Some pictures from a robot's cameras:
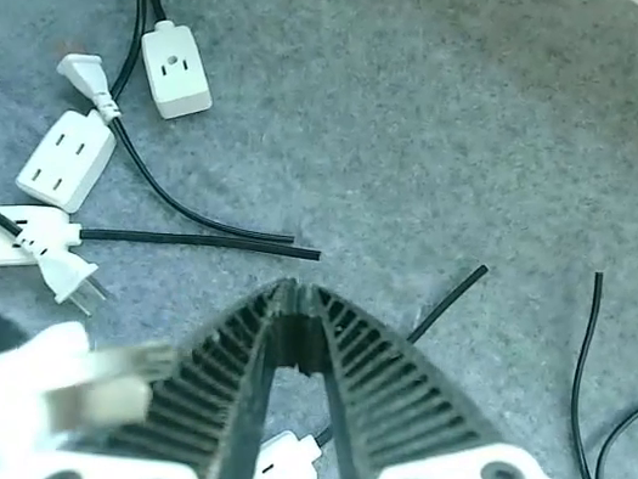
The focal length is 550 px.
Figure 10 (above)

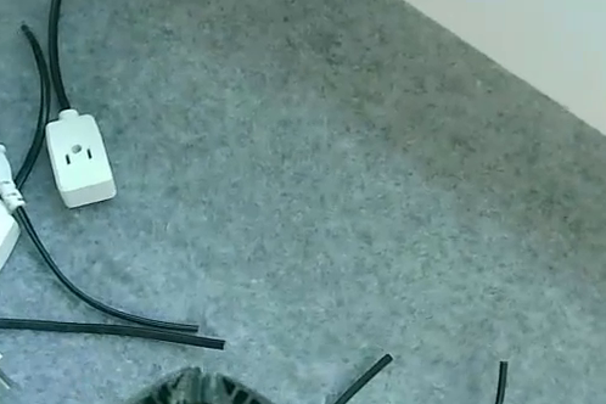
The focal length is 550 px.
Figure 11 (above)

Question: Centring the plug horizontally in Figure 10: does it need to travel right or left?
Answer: Right

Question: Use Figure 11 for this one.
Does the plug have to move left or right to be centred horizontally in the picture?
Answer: Right

